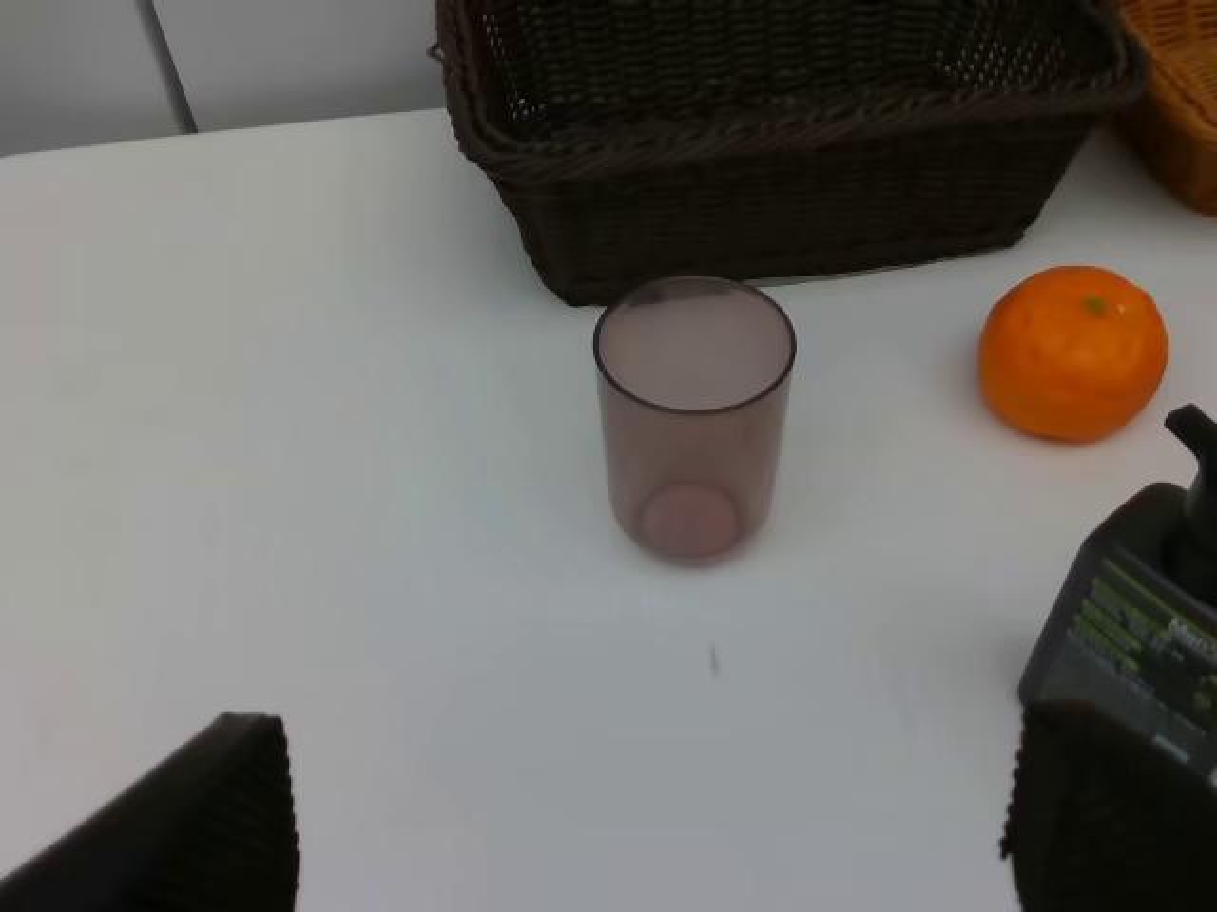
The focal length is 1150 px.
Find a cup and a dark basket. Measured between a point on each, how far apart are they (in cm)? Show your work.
Cup: at (695, 352), depth ≈ 42.8 cm
Dark basket: at (656, 137), depth ≈ 46.6 cm
Difference in the image plane ≈ 9.0 cm
Depth difference = 46.6 − 42.8 = 3.8 cm
Straight-line distance = √(difference in the image plane² + depth difference²) = √(9.0² + 3.8²) = 9.8 cm
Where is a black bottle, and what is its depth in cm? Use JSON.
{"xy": [1126, 645], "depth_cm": 34.7}
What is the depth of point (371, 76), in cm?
69.6
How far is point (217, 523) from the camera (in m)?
0.479
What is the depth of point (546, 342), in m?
0.542
